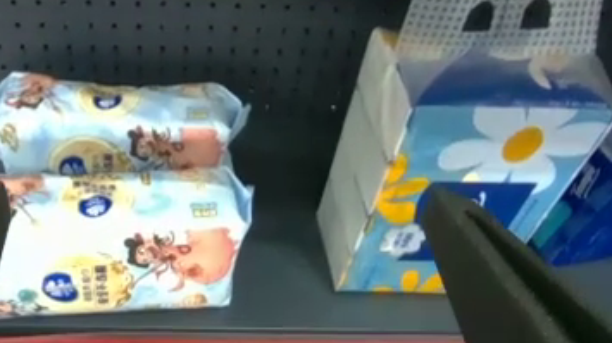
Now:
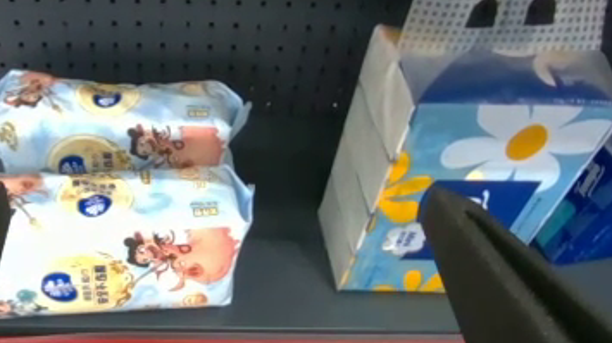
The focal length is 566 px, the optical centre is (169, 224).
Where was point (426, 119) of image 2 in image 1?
[423, 122]
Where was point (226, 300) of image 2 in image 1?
[225, 301]
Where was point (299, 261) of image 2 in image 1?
[297, 262]
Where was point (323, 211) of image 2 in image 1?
[321, 212]
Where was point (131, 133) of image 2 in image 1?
[131, 135]
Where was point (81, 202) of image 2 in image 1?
[82, 203]
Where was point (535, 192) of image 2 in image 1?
[531, 193]
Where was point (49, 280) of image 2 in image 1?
[49, 280]
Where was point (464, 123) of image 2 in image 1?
[461, 125]
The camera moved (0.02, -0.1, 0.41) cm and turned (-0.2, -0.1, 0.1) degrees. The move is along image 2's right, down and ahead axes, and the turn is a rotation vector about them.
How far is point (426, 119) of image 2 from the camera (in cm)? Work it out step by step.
Match in image 1: (423, 122)
Lens distortion: small
Corrected for the turn = (423, 122) rotated by (0.2, 0.1, -0.1) degrees = (424, 119)
Disparity in x = 424 - 426 = -2 px, too small to triangulate
Depth by eye ≈ 35.2 cm
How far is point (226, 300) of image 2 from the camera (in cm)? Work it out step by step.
Match in image 1: (225, 301)
Lens distortion: small
Corrected for the turn = (225, 301) rotated by (0.2, 0.1, -0.1) degrees = (226, 299)
Disparity in y = 299 - 300 = -1 px, too small to triangulate
Depth by eye ≈ 47.1 cm
